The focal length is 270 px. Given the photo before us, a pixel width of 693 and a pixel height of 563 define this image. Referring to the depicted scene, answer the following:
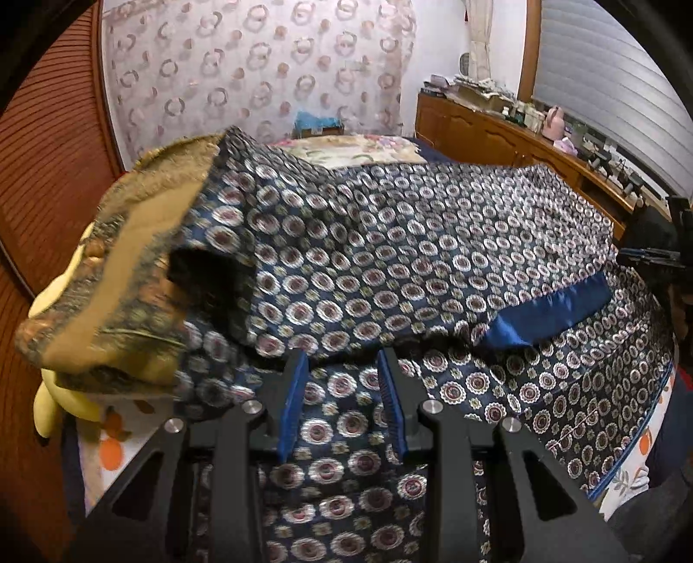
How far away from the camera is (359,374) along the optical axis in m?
0.15

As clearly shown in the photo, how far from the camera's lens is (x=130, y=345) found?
0.09m

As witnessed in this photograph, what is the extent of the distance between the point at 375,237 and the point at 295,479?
186mm

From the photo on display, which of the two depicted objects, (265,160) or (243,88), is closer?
(265,160)

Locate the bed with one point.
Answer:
[117, 429]

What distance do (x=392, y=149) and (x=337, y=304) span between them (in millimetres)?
1218

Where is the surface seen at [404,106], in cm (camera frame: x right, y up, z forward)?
(50.8, 150.0, 180.1)

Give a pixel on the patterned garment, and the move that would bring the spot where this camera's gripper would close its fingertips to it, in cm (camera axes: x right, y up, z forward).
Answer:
[389, 250], offset (3.7, 6.4, 7.9)

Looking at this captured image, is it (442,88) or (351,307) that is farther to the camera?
(442,88)

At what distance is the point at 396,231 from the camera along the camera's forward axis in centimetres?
22.7

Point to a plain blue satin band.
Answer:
[550, 311]

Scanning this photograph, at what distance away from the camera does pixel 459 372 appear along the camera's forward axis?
5.66 inches

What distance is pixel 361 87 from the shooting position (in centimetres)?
158.3

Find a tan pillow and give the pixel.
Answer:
(113, 277)

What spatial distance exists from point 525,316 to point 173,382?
0.734 feet

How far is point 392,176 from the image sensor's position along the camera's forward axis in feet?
0.96

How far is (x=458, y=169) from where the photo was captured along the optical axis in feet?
1.06

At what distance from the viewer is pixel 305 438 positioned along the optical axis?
0.400ft

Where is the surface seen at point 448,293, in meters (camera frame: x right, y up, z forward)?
(0.073, -0.005, 0.176)

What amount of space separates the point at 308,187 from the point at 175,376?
18.0 centimetres

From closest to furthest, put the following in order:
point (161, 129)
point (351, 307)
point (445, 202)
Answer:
point (351, 307)
point (445, 202)
point (161, 129)
